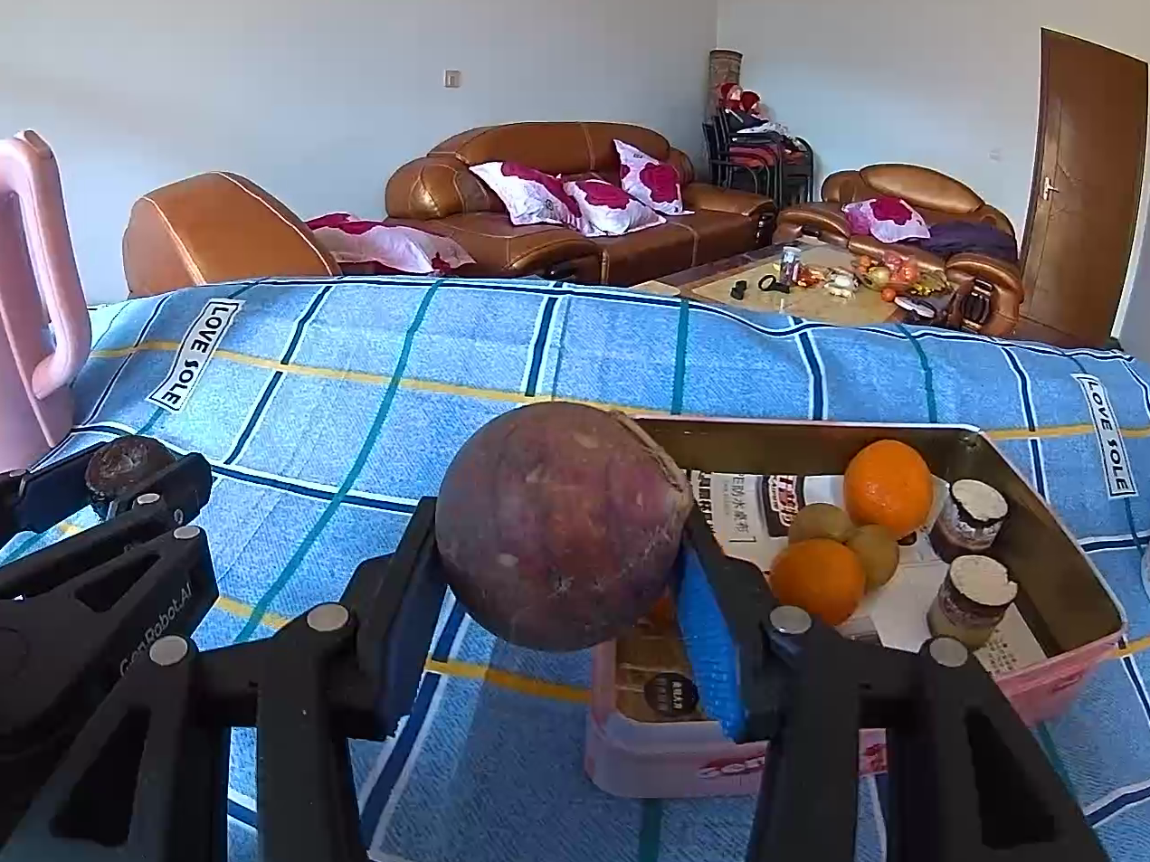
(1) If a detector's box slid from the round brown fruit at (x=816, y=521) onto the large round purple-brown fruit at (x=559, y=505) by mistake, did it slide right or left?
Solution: Left.
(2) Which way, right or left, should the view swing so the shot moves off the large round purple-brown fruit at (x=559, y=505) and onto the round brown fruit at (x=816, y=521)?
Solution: Right.
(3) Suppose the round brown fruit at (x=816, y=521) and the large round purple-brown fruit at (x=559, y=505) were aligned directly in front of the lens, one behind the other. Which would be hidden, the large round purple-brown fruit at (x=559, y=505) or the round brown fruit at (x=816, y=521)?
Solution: The round brown fruit.
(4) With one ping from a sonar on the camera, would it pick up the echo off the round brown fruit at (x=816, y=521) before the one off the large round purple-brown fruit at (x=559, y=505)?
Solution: No.
